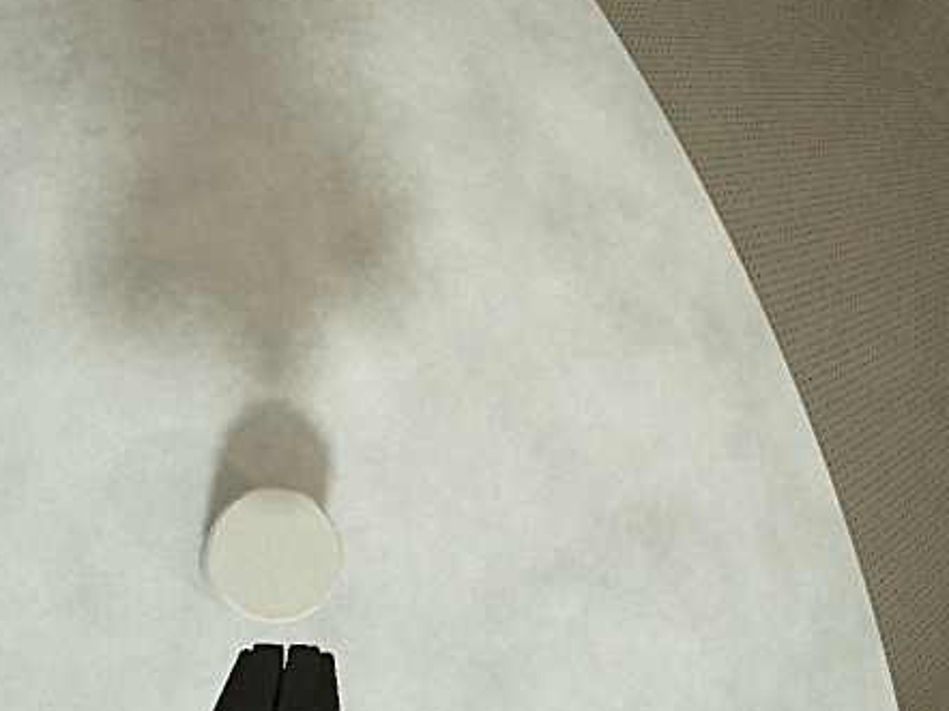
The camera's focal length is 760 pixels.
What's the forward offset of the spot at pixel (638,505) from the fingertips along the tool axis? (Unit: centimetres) 14.9 centimetres.
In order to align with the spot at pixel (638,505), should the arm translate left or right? Right.
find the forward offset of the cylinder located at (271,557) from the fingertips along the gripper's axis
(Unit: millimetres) 71 millimetres.
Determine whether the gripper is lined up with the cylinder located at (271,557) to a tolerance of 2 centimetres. Yes.
